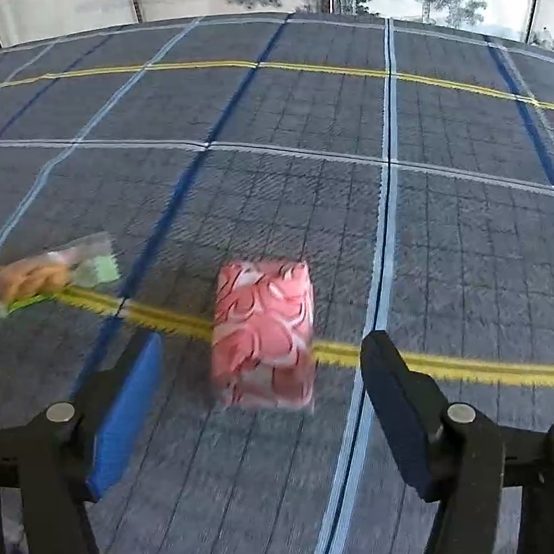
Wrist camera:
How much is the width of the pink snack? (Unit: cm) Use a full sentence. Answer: In reality, the pink snack is 3.1 cm wide.
